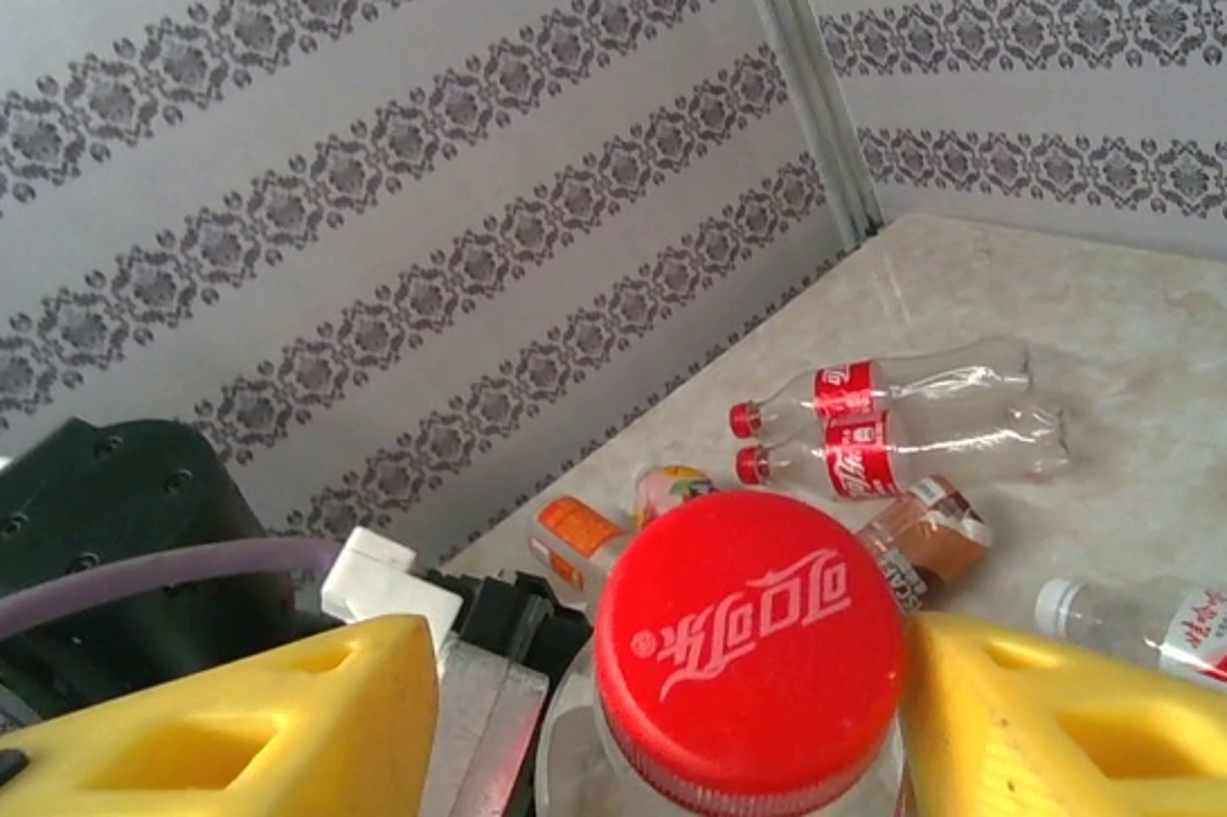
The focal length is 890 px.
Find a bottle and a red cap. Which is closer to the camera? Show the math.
Bottle: pixel (993, 367), depth ≈ 64.7 cm
Red cap: pixel (748, 662), depth ≈ 8.2 cm
Comparison: 8.2 < 64.7
Closer: red cap
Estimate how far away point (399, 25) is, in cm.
76.1
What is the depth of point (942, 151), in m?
0.911
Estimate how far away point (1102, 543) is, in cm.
54.7
